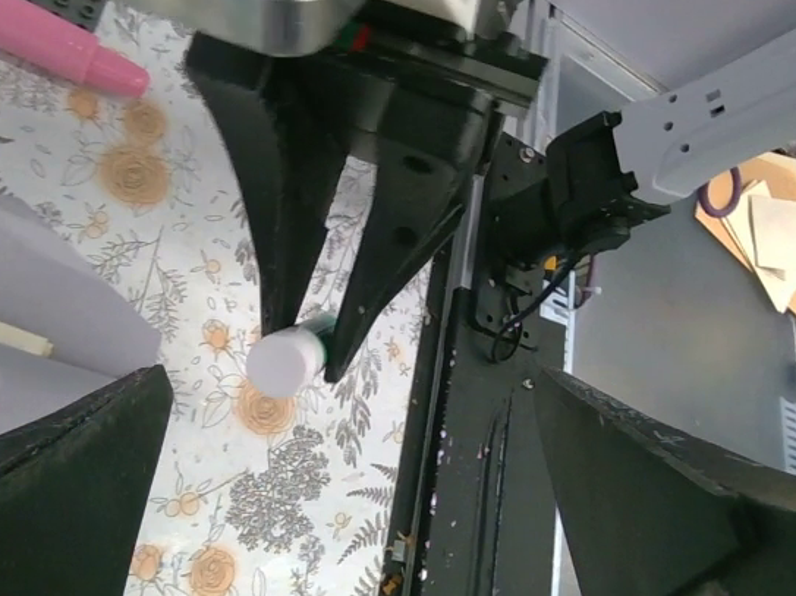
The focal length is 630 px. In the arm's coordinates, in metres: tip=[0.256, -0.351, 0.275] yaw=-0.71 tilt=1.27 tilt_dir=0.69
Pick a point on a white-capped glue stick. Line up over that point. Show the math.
White-capped glue stick: at (286, 359)
Where the gripper would land: (134, 474)
Offset right in the image ~ 0.002 m
Offset up in the image ~ 0.016 m
Image right, in the arm's axes = (cos(yaw), sin(yaw)) = (cos(-0.71), sin(-0.71)) = (0.758, -0.652)
Image up, in the arm's axes = (-sin(yaw), cos(yaw)) = (0.652, 0.758)
Move = offset right * image right + offset up * image up = 0.002 * (0.758, -0.652) + 0.016 * (0.652, 0.758) = (0.012, 0.011) m
Goal = tip + move = (0.256, -0.351) + (0.012, 0.011) = (0.268, -0.340) m
Length of the move = sqrt(0.012**2 + 0.011**2) = 0.016 m
Lined up to begin with (within 0.02 m)? 0.016 < 0.02, so yes
